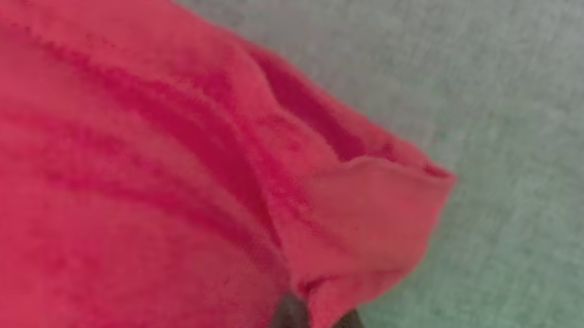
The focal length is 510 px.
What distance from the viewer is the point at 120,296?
0.111 meters

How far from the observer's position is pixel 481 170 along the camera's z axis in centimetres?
11.6

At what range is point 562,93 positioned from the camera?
0.386 ft

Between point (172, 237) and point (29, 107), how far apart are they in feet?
0.145

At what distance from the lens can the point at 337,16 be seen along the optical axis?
121 millimetres

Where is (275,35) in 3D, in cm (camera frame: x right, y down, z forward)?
(-0.4, -2.9, 12.1)

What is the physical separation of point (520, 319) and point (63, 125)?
0.370 feet

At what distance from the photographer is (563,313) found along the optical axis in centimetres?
11.2

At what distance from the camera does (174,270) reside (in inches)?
4.39

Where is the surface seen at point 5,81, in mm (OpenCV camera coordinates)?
(-65, -19, 118)

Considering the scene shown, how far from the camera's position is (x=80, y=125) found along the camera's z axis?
117 millimetres

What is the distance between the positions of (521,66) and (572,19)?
0.054ft

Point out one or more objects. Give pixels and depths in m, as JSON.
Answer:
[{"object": "garment", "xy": [354, 227], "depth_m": 0.102}]

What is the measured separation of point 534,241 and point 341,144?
0.049m

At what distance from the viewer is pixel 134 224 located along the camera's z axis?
114 mm
